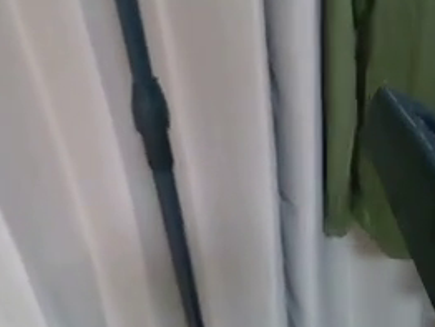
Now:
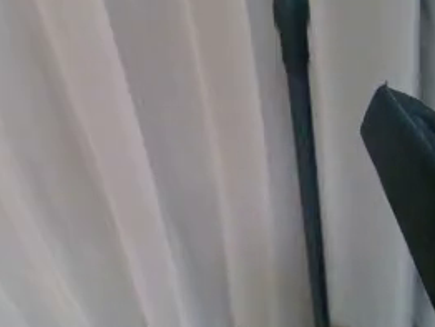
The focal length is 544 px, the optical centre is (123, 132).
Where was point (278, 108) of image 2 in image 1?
[144, 181]
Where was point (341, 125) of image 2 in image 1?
[206, 188]
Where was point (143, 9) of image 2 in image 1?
out of view
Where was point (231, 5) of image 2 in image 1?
[87, 88]
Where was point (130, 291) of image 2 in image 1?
out of view
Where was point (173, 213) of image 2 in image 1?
[48, 295]
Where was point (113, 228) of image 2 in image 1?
out of view
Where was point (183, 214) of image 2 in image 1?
[58, 294]
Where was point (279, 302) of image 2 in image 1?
out of view
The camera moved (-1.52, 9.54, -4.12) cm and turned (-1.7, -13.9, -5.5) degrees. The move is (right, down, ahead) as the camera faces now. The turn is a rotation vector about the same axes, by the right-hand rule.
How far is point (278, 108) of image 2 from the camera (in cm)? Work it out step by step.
In image 1: (144, 181)
Lens distortion: small
Corrected for the turn = (144, 181) rotated by (1.7, 13.9, 5.5) degrees = (275, 175)
Disparity in y = 175 - 108 = 67 px
Pixels from centre = 175 - 132 = 43 px
Depth = (focal length * move down - pixels from centre * move ahead) / disparity = (544 * 9.54 - 43 * (-4.12)) / 67 = (5189.76 - (-177.16)) / 67 = 5366.92 / 67 = 80.1 cm
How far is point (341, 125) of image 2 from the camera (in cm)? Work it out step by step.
In image 1: (206, 188)
Lens distortion: small
Corrected for the turn = (206, 188) rotated by (1.7, 13.9, 5.5) degrees = (343, 190)
Disparity in y = 190 - 125 = 65 px
Pixels from centre = 190 - 132 = 58 px
Depth = (focal length * move down - pixels from centre * move ahead) / disparity = (544 * 9.54 - 58 * (-4.12)) / 65 = (5189.76 - (-238.96)) / 65 = 5428.72 / 65 = 83.5 cm
